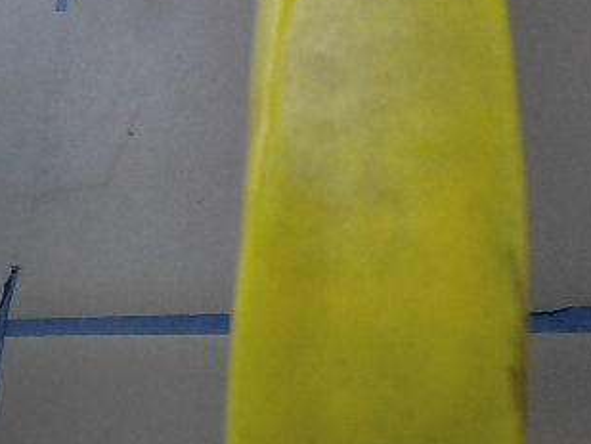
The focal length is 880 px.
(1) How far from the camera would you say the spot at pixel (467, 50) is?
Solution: 126 mm
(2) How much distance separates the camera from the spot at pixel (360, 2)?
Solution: 127 mm
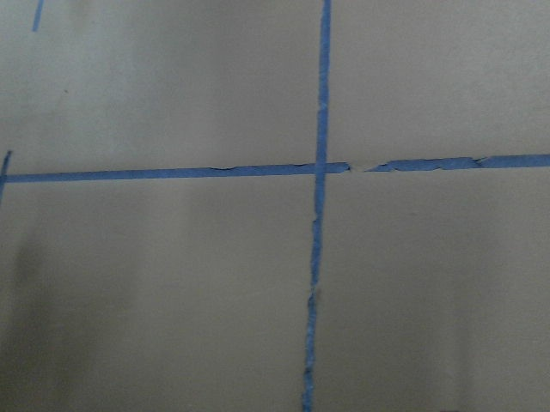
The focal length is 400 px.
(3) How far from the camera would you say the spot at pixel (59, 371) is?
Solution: 405 mm
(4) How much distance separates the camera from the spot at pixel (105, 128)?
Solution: 452 mm
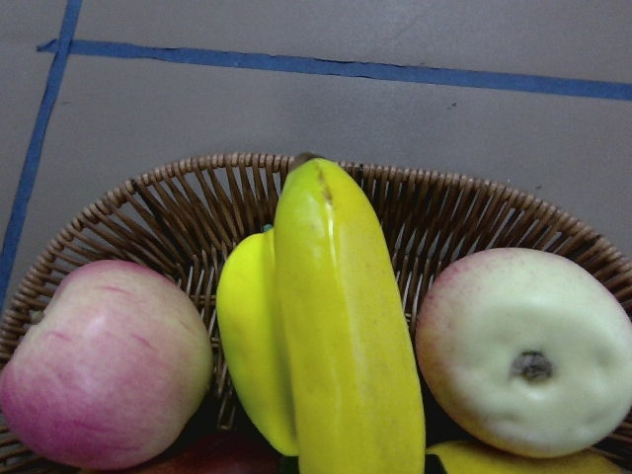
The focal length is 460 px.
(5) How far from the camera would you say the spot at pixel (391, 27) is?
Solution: 270 mm
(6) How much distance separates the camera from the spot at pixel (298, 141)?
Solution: 263 mm
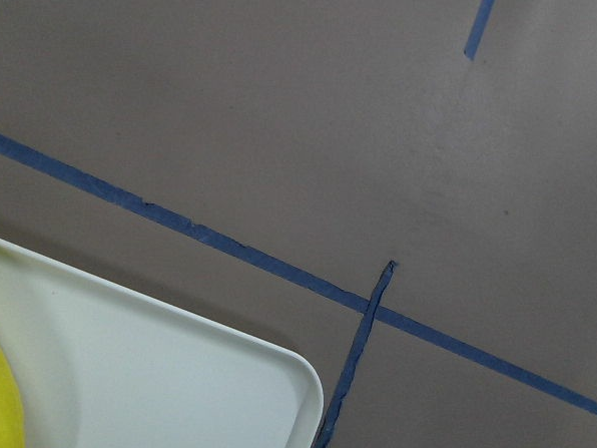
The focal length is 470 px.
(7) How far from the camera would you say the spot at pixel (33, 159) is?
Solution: 259 mm
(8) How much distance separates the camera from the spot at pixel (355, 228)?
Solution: 320 mm
